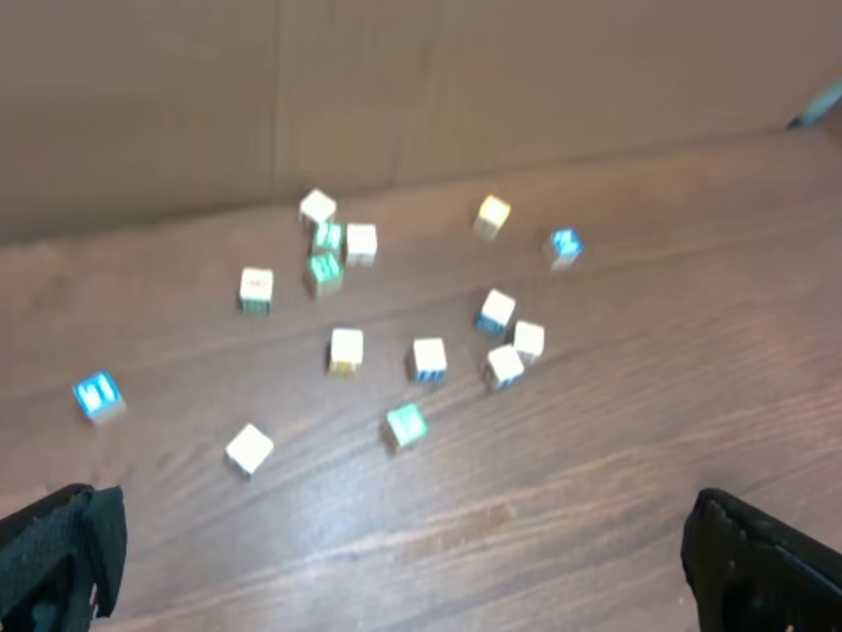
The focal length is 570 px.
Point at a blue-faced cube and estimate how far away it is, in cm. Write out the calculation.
Pixel: (95, 392)
Edge pixels: (90, 378), (110, 419)
Size in pixels = √((110 - 90)² + (419 - 378)²) = 46 px
Actual size ≈ 4.1 cm
Distance = focal length · actual size / size in pixels = 570 · 4.1 / 46 = 50.8 cm
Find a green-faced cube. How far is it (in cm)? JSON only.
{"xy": [407, 427], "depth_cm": 53.2}
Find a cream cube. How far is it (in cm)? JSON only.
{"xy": [251, 446], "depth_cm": 50.0}
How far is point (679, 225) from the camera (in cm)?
75.8
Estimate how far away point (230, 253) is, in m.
0.622
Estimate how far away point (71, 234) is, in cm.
60.0
